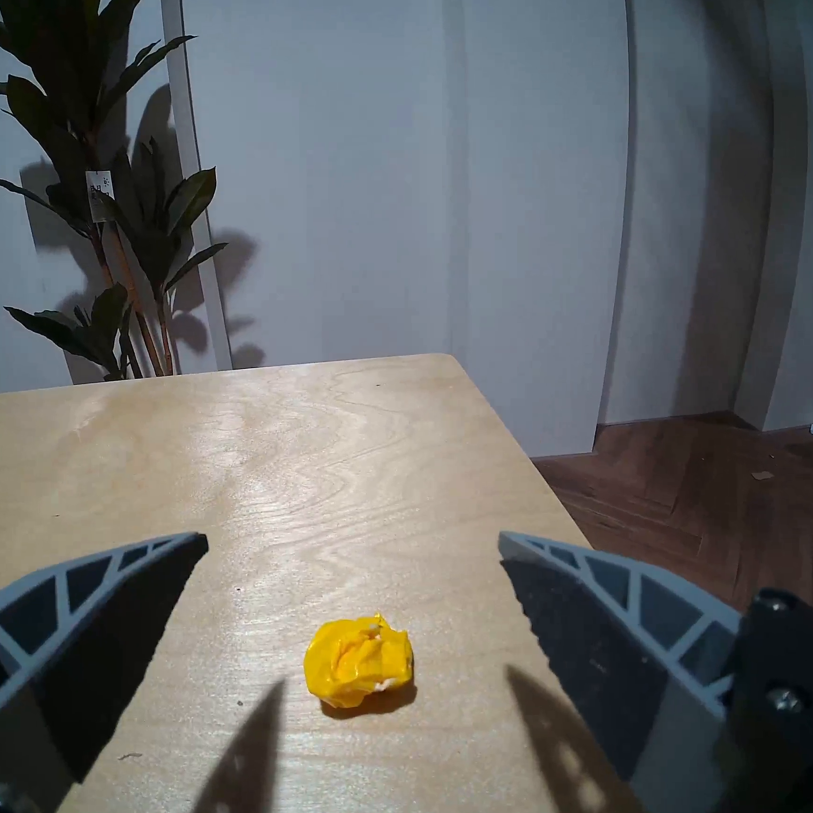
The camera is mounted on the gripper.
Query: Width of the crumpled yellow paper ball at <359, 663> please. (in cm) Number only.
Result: 2.5
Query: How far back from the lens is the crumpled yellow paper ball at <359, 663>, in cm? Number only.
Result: 13.8
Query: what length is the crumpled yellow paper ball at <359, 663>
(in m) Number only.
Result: 0.036
